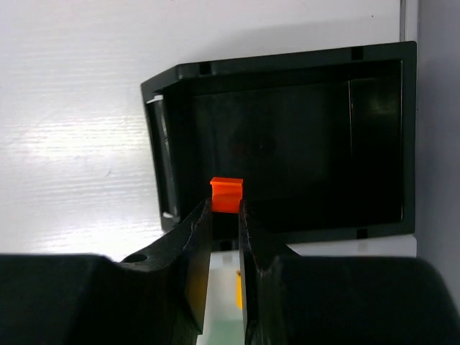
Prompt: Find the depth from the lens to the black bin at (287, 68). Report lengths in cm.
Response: Roughly 16.9 cm from the viewpoint.

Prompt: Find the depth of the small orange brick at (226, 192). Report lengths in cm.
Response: Roughly 14.3 cm from the viewpoint.

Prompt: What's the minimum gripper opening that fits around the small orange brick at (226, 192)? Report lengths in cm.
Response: It measures about 1.6 cm.

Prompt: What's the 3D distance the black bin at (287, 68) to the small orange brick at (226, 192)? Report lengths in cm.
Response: Best guess: 8.5 cm.

